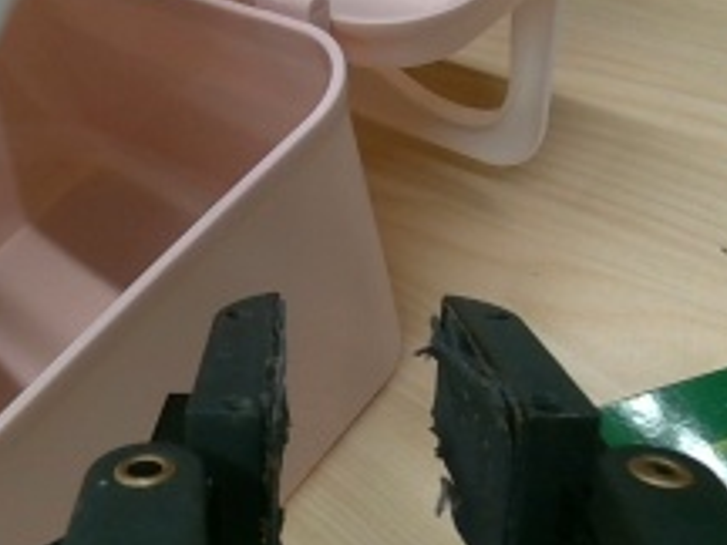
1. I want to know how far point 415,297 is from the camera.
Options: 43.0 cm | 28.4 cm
28.4 cm
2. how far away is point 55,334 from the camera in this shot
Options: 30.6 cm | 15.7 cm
30.6 cm
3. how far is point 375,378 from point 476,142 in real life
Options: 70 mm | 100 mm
100 mm
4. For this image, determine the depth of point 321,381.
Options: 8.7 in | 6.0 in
8.7 in
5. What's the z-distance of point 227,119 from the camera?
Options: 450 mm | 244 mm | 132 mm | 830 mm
244 mm
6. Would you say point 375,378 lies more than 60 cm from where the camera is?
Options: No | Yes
No
